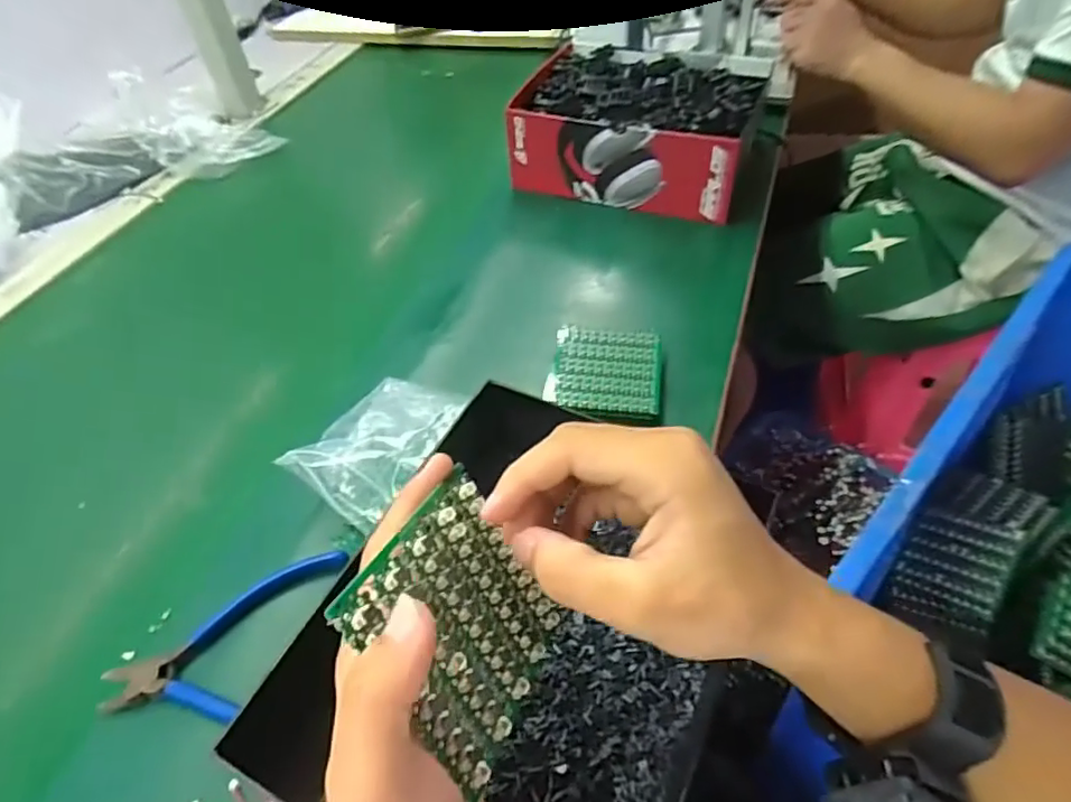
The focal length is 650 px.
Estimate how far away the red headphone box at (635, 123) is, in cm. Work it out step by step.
Edge pixels: (506, 106), (747, 146)
Actual size ≈ 25.9 cm
Size in the image = √((747 − 506)² + (146 − 106)²) = 244 px
Distance from the camera = focal length × actual size / size in the image = 650 × 25.9 / 244 = 69.0 cm
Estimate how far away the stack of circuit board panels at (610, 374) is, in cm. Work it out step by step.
Edge pixels: (545, 382), (662, 382)
Actual size ≈ 9.1 cm
Size in the image = 662 − 545 = 117 px
Distance from the camera = focal length × actual size / size in the image = 650 × 9.1 / 117 = 50.6 cm
